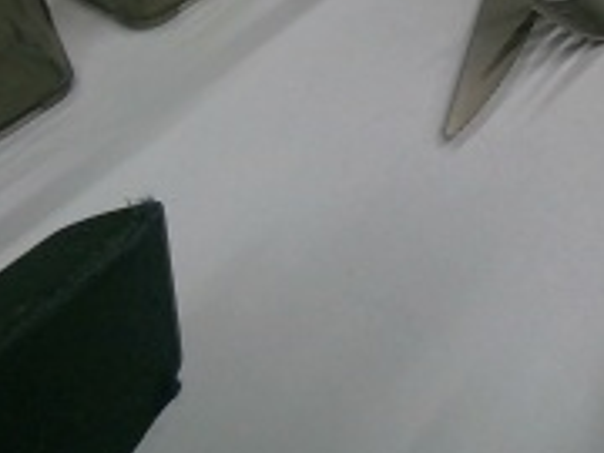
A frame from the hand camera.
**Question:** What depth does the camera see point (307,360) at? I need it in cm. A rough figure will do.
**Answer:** Its depth is about 16 cm.

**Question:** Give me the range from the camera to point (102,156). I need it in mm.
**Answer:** About 203 mm from the camera.

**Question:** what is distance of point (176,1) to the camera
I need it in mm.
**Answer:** Depth: 233 mm.

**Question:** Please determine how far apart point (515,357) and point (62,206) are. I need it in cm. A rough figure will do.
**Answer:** Estimated: 12 cm.

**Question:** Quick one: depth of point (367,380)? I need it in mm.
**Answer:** It's 156 mm away.

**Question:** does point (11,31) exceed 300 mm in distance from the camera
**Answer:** No

